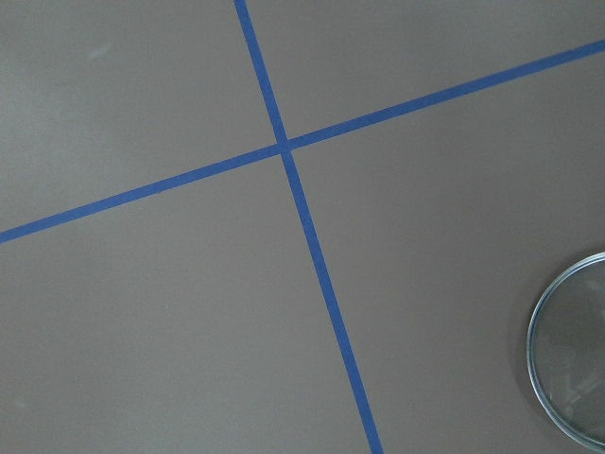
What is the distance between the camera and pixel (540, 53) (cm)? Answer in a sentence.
It's roughly 39.2 cm from the lens.
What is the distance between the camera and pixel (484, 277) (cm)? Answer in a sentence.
It's roughly 38.8 cm from the lens.
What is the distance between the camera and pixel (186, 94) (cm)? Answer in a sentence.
It's roughly 41.4 cm from the lens.
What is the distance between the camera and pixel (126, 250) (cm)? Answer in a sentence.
It's roughly 41.2 cm from the lens.
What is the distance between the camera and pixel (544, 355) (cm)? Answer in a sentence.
It's roughly 38.1 cm from the lens.
